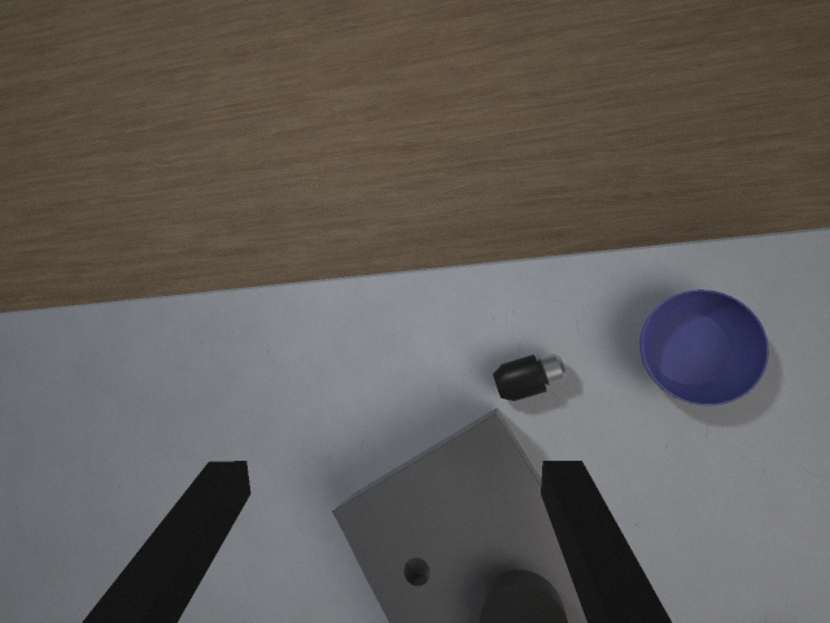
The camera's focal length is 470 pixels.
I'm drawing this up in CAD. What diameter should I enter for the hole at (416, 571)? About 14 mm.
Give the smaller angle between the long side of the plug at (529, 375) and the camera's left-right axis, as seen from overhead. About 17°.
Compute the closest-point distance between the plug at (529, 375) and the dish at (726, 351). About 42 mm.
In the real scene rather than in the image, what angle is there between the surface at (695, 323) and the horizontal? About 0°.
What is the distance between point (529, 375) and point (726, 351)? About 116 mm.
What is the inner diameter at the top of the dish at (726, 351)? About 61 mm.
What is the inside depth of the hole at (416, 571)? About 14 mm.
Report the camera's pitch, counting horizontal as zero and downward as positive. About 77°.
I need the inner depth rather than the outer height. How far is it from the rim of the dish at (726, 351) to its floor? About 20 mm.
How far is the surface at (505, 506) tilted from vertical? About 90°.
